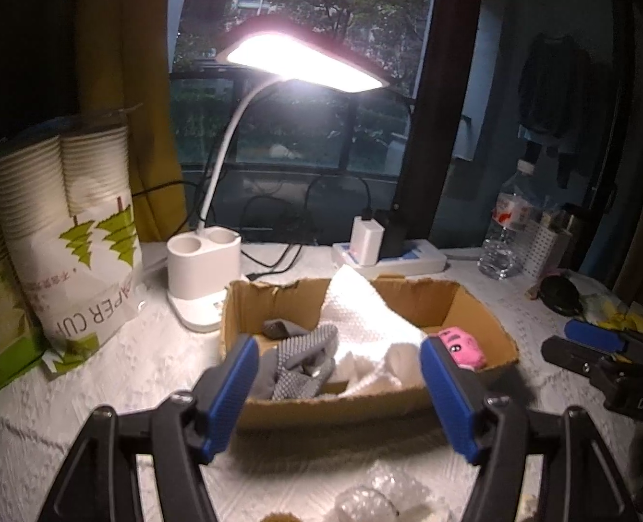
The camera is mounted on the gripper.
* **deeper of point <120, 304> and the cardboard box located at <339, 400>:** point <120, 304>
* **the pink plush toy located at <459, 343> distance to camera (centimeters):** 26.6
